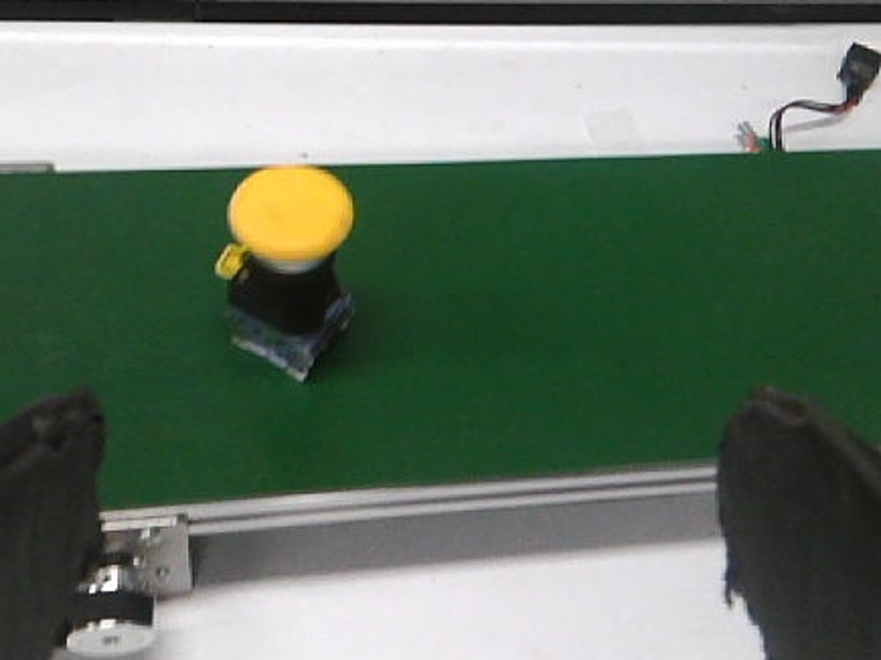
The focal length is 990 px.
The real width of the yellow button is roughly 3.7 cm.
From the green conveyor belt located at column 574, row 316 to the yellow button located at column 290, row 211 it is 13.4 cm.
Of the green conveyor belt and the yellow button, the lower depth value goes to the yellow button.
